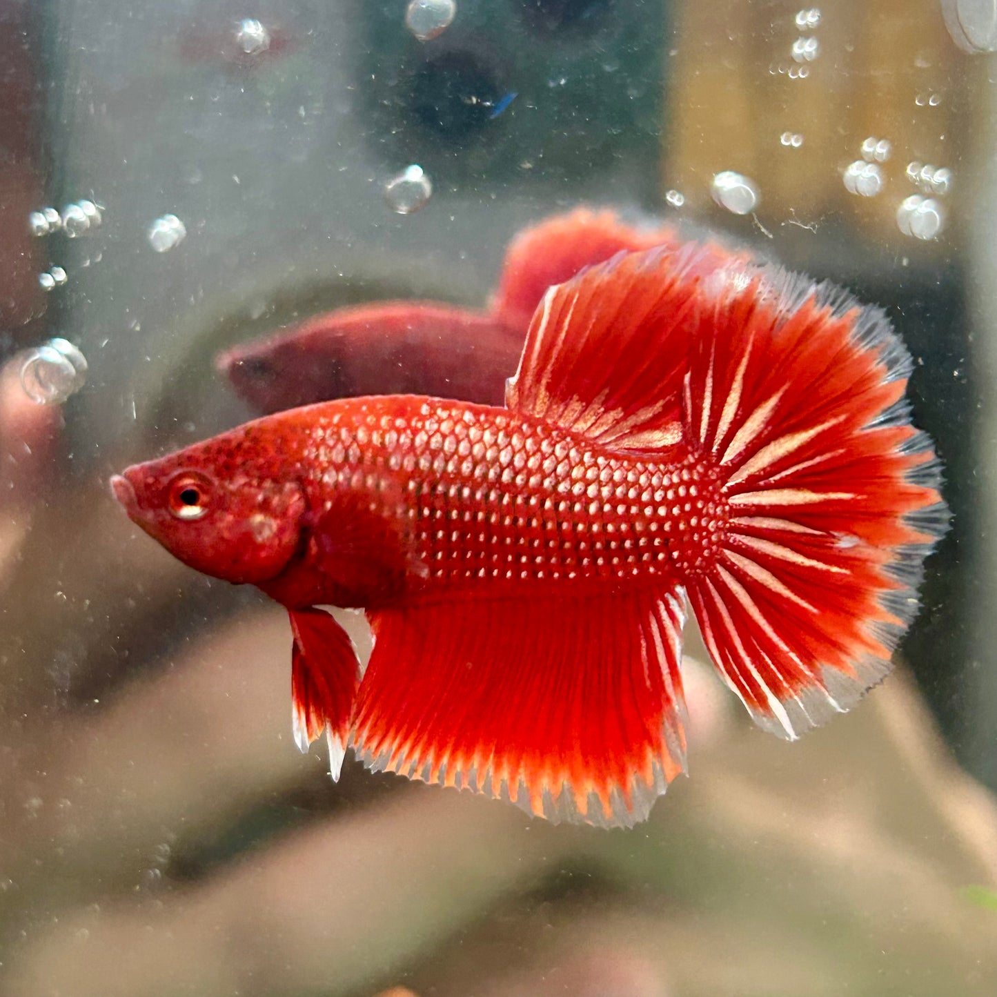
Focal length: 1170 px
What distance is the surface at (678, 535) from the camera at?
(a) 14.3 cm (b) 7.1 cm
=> b
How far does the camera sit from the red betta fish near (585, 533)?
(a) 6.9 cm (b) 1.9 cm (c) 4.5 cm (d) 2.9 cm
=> a
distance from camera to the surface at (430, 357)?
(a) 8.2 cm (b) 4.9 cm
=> a
